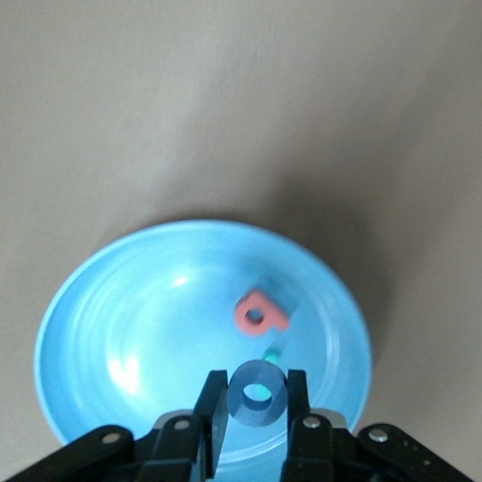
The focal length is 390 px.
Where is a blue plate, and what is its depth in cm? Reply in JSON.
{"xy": [138, 326], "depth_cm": 24.2}
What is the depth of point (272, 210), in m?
0.233
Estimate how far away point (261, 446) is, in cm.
27.0
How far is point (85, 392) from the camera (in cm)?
24.5
